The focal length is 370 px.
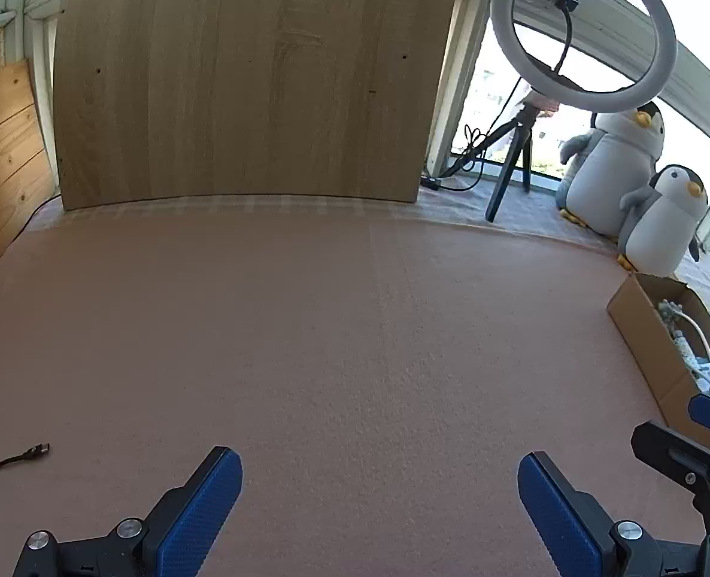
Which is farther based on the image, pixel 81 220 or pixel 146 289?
pixel 81 220

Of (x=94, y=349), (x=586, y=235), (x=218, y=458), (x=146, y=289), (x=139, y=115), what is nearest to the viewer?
(x=218, y=458)

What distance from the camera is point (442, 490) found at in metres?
0.224

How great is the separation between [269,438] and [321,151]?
36.7 centimetres

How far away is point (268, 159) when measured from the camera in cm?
46.6

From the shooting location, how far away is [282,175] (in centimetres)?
48.1

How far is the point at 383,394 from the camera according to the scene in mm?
281

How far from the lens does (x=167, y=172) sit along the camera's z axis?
1.482 feet

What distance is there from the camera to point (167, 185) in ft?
1.516

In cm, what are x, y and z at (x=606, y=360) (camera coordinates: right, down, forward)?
(28.0, 7.0, 33.7)

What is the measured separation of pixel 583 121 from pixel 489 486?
69.3cm

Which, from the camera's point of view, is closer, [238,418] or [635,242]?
[238,418]

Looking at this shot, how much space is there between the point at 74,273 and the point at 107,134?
20.7 cm

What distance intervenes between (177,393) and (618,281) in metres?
0.592

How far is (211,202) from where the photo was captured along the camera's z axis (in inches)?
18.51

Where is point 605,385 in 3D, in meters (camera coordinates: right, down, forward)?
(0.262, 0.092, 0.311)

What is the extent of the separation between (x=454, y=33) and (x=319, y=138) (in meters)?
0.270

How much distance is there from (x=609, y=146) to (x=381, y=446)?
1.995ft

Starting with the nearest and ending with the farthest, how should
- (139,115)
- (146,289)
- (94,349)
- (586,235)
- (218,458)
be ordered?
(218,458)
(94,349)
(146,289)
(139,115)
(586,235)

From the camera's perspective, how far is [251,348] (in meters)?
0.300

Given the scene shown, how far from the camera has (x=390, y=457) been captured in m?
0.241

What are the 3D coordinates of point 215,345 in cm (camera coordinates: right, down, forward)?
(-12.0, 4.6, 29.8)

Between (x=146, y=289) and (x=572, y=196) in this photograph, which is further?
(x=572, y=196)
